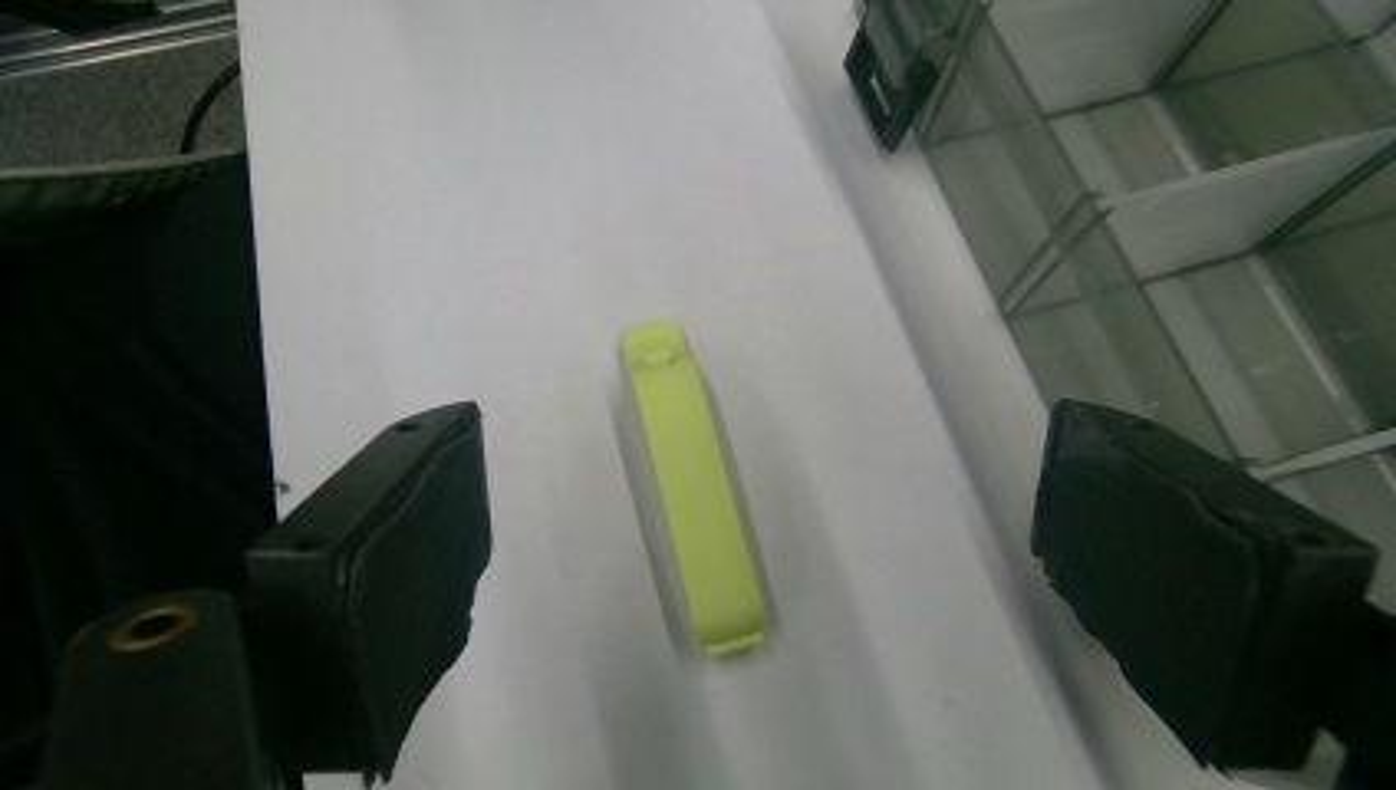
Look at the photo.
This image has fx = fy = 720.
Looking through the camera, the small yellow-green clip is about 131 millimetres away.
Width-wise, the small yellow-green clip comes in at 14 millimetres.
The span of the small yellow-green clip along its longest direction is 67 millimetres.
